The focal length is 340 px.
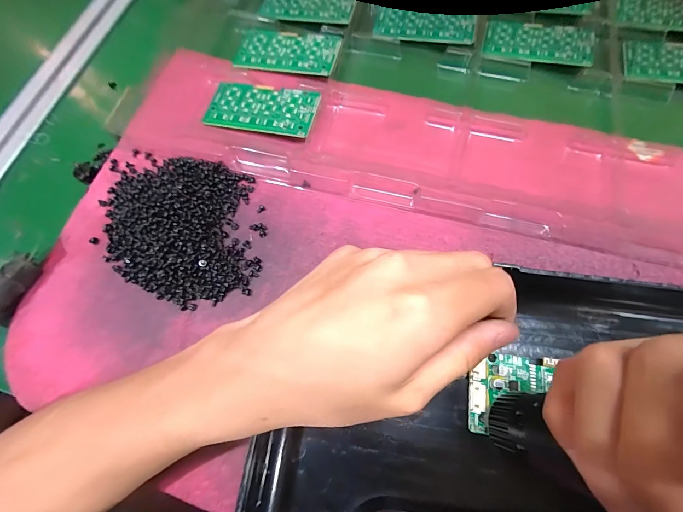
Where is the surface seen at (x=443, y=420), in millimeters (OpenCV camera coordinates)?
(62, 100, 205)

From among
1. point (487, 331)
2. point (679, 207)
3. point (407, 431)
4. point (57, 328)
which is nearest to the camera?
point (487, 331)

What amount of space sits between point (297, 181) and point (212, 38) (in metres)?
0.181

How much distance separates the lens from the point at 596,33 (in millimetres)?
311

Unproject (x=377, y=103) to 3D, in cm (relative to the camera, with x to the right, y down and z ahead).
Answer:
(3.1, -13.2, 29.2)

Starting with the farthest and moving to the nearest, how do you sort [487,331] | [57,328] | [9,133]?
[9,133] > [57,328] > [487,331]

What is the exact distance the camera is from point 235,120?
0.286m

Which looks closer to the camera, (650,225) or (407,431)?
(407,431)

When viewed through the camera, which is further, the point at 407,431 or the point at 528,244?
the point at 528,244

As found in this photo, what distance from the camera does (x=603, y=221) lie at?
10.07 inches

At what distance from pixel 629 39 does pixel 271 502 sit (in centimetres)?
47.7

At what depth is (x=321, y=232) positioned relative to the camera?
0.257 meters

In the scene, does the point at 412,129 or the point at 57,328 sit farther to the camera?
the point at 412,129

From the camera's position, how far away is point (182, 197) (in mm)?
254

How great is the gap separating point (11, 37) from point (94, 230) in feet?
4.011

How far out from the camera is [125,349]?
226 millimetres

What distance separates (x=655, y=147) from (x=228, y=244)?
0.351 metres

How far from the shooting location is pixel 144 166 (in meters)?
0.278

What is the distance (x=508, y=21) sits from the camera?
328 mm

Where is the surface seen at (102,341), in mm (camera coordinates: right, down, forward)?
(-162, 57, 228)

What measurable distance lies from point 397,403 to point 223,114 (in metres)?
0.266

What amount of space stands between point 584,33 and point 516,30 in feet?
0.192

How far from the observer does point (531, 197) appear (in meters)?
0.262
